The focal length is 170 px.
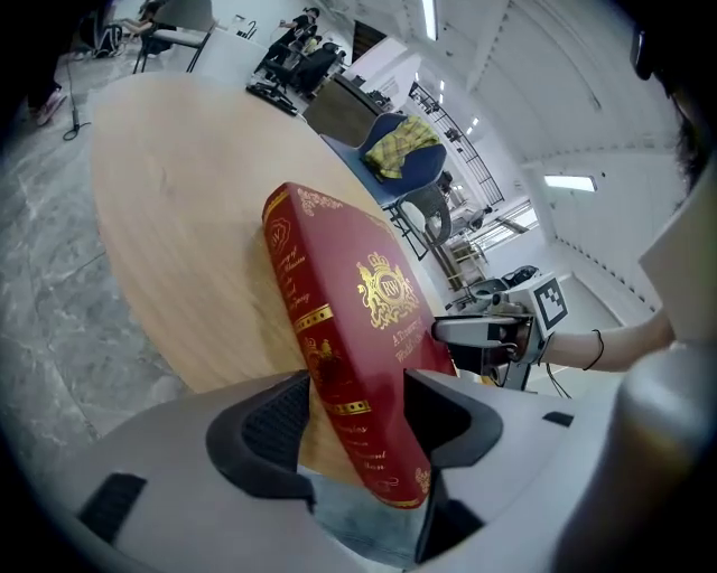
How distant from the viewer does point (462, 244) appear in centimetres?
400.9

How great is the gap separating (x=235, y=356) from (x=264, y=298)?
0.047 m

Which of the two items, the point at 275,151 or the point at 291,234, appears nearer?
the point at 291,234

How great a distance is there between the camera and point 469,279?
3728 millimetres

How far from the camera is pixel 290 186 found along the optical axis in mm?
116

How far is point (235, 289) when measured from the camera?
104 millimetres

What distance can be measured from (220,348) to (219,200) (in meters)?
0.126

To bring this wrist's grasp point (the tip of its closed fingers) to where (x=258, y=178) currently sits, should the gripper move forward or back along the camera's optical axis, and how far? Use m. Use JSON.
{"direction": "forward", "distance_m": 0.048}

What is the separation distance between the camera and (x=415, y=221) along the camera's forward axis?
1.113m

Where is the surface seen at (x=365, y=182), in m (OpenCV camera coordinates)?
(0.024, -0.422, 0.591)

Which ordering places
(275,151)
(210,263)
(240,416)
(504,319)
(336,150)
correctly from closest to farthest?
(240,416), (210,263), (504,319), (275,151), (336,150)

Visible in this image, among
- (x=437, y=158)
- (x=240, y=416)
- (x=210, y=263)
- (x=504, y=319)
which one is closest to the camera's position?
(x=240, y=416)

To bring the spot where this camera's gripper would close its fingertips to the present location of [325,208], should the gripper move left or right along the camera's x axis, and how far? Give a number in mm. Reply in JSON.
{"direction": "left", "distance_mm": 35}

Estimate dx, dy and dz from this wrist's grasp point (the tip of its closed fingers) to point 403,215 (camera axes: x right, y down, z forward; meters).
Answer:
(0.264, -0.520, 0.860)

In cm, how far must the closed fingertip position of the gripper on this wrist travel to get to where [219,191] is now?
20.1

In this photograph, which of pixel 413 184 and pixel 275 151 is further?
pixel 413 184

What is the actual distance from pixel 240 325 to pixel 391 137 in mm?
1024

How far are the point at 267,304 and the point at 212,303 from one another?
3.9 cm

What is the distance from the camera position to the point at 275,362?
0.105 meters

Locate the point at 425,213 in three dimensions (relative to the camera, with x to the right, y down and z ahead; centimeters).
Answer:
(50.1, -59.8, 117.8)

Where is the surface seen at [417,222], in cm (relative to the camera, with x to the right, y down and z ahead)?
(41.4, -49.6, 112.8)

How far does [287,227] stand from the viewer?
0.111m

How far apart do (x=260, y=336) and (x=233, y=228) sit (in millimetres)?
92

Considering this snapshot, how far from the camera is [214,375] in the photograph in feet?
0.243

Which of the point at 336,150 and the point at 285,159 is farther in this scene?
the point at 336,150

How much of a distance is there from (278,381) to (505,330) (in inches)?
8.91

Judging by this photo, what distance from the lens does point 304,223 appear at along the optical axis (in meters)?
0.113
